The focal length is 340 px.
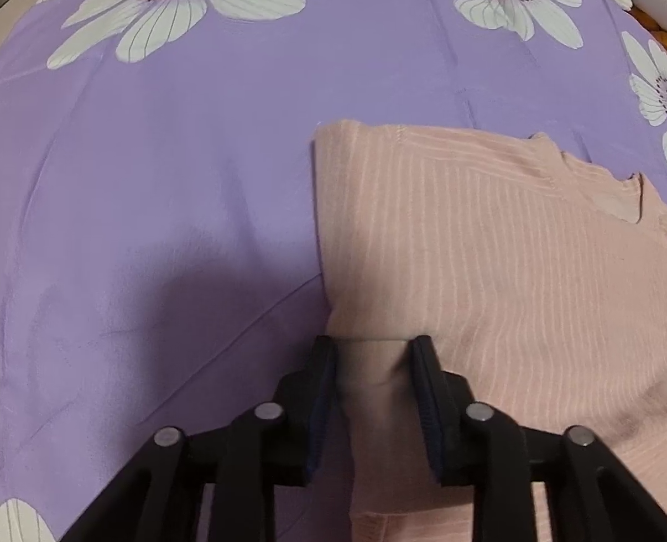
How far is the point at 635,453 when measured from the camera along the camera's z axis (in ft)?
0.357

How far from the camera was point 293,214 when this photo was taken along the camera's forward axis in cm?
13.3

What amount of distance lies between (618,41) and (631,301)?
35.9 cm

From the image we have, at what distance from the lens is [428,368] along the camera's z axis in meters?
0.096

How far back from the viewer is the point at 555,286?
13.3 cm

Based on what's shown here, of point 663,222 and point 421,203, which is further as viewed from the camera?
point 663,222

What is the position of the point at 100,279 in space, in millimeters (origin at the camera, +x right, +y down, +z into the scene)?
(-93, 4, 112)

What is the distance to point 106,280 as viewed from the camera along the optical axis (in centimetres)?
11.3

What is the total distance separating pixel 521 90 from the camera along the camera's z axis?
0.190m

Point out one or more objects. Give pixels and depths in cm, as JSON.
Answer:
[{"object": "purple flowered bed cover", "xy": [152, 178], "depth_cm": 12.9}]

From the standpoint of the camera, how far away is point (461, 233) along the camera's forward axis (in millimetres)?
134

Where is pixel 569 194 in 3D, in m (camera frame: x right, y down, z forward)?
(0.132, -0.043, 0.155)

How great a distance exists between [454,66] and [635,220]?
16.8 centimetres

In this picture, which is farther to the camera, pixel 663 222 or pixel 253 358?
pixel 663 222

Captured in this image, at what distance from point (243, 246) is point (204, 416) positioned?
6.4 cm

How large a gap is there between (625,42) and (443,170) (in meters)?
0.406

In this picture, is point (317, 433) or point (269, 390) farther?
point (269, 390)

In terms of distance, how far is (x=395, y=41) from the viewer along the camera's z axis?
0.187 m
